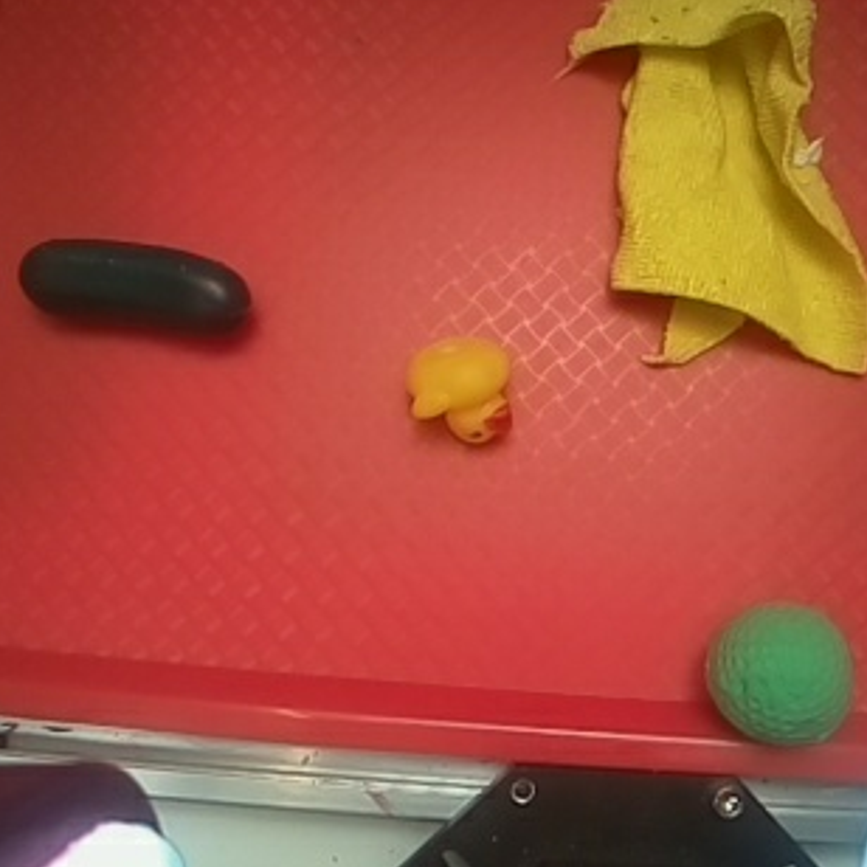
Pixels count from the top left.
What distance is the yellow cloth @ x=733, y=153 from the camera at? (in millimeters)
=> 303 millimeters
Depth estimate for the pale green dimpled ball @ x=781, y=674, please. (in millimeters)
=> 264 millimeters
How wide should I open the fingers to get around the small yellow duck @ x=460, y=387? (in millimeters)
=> 31 millimeters
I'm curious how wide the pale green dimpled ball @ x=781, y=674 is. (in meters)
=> 0.042 meters
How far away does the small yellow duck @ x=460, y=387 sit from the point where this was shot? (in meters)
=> 0.287 meters
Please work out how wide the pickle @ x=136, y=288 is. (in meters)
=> 0.027 meters
